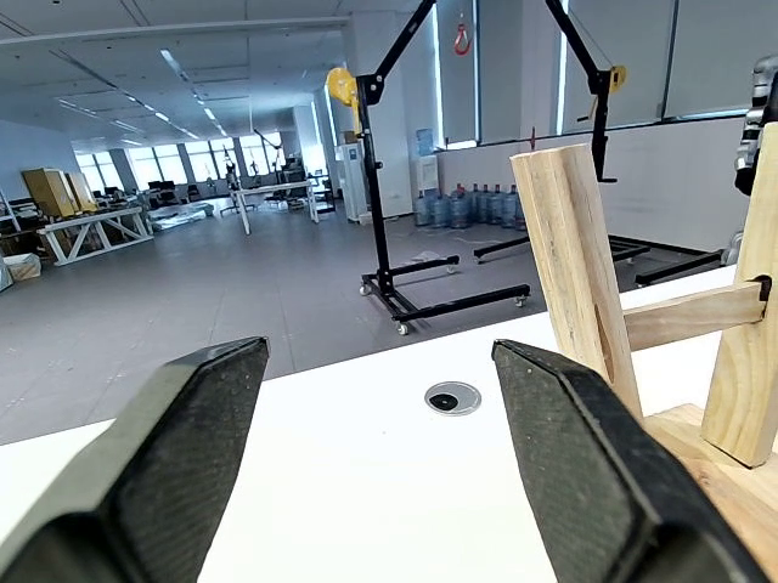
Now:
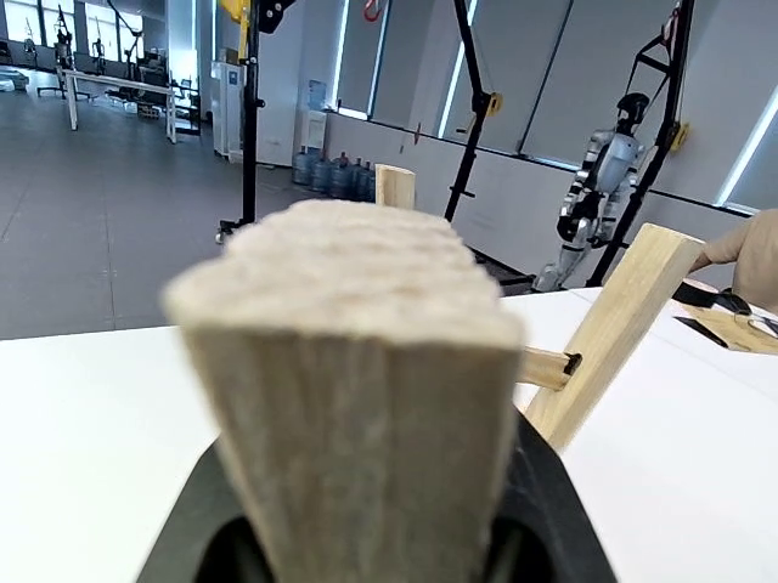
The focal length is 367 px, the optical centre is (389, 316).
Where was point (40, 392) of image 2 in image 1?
[258, 431]
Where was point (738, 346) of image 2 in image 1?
out of view
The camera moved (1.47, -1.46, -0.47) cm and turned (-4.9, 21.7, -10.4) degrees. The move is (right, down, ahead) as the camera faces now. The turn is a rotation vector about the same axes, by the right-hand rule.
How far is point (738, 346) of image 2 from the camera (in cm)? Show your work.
Match in image 1: out of view, so can't triangulate
Estimated depth ≈ 67.6 cm
